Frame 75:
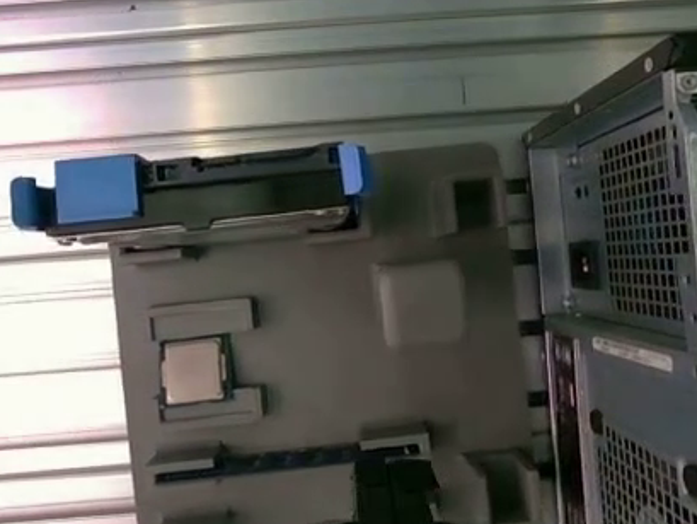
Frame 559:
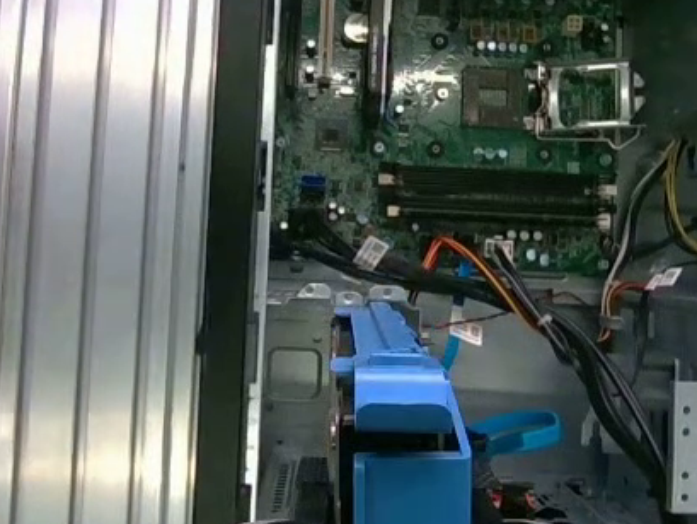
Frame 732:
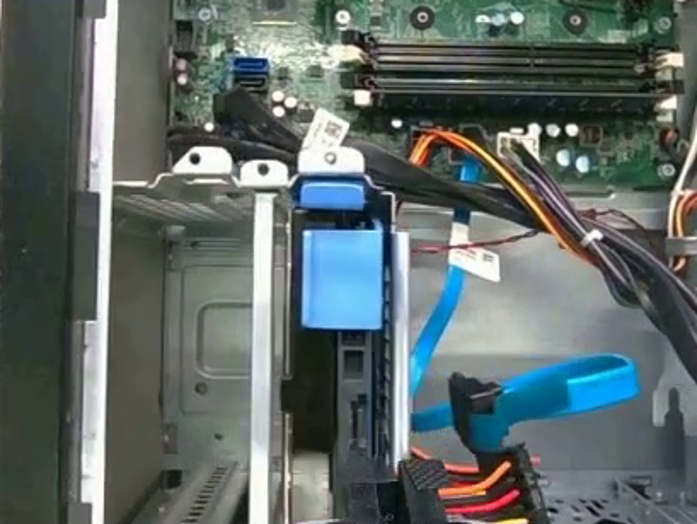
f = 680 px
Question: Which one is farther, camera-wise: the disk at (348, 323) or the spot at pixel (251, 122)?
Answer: the spot at pixel (251, 122)

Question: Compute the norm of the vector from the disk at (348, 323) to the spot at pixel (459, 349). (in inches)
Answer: 6.8 inches

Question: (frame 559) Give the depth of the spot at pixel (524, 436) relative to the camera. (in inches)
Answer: 11.2 inches

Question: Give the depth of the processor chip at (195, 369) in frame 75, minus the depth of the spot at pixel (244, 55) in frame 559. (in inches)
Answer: 2.5 inches

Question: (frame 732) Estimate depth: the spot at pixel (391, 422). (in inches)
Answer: 7.4 inches

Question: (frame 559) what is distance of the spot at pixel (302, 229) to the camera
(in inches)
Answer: 17.5 inches

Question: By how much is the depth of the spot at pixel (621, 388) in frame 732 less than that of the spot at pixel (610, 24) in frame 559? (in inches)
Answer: 11.3 inches

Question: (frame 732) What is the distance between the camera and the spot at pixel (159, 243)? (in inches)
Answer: 12.5 inches

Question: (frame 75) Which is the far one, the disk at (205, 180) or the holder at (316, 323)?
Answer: the holder

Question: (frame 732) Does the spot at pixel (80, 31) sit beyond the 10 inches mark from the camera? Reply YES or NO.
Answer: NO

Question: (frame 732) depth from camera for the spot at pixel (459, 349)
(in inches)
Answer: 13.4 inches

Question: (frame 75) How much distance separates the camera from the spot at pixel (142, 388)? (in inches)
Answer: 14.4 inches

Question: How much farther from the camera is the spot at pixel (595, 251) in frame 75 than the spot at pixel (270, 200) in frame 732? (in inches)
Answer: 5.7 inches

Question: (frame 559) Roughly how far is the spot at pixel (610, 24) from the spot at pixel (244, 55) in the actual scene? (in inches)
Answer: 11.5 inches

